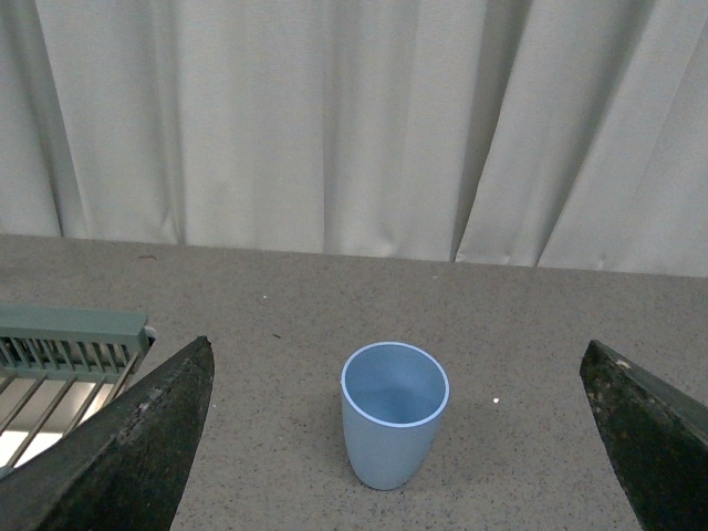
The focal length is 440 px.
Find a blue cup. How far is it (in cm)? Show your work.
Pixel: (394, 384)
Opposite edges: (394, 342), (394, 488)
Size in the image = 488 - 342 = 146 px
Real size: about 11.8 cm
Depth = focal length * real size / size in the image = 440 * 11.8 / 146 = 35.6 cm
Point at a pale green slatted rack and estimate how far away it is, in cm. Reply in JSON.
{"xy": [72, 345], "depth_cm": 50.1}
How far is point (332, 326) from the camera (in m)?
0.532
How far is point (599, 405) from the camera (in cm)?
9.2
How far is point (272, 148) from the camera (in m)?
0.584
